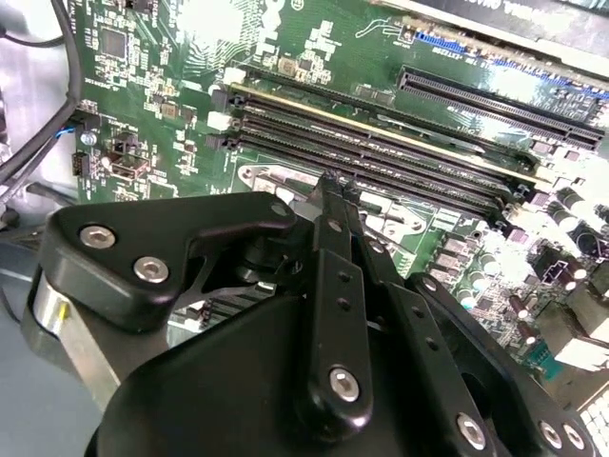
<question>Pixel (176,53) nearer to the lens than pixel (459,313)?
A. No
B. Yes</question>
<answer>A</answer>
<question>What's the camera depth reading for pixel (236,128)?
A. 17.3 centimeters
B. 11.7 centimeters
C. 8.0 centimeters
D. 25.5 centimeters</question>
<answer>A</answer>
<question>What's the distance to pixel (520,328) from the camera position?
A. 22.1 centimeters
B. 44.2 centimeters</question>
<answer>A</answer>
